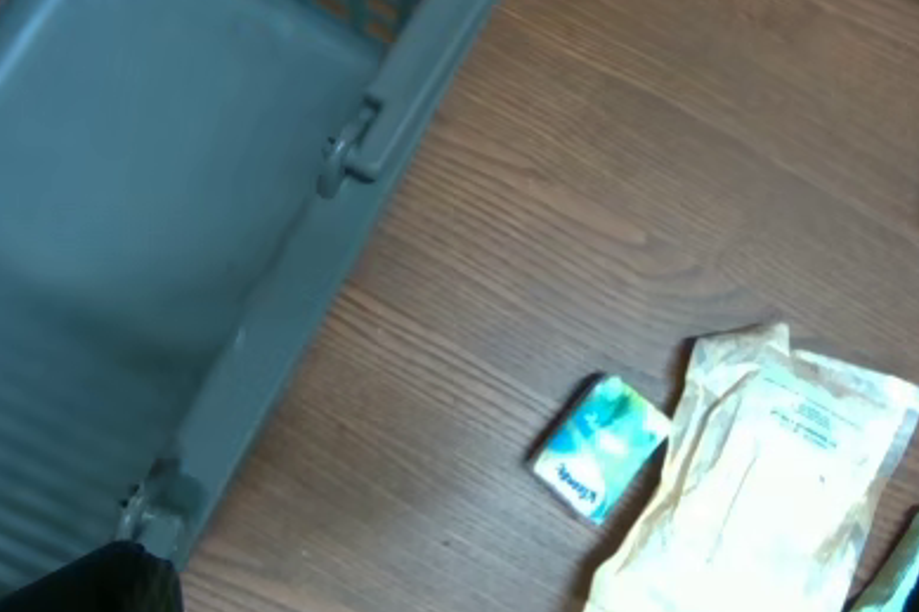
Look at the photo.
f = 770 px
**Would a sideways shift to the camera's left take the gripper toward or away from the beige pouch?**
Away from.

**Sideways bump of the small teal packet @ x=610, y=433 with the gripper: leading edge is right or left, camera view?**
Right.

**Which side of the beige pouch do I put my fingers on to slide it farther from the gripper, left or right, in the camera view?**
Left.

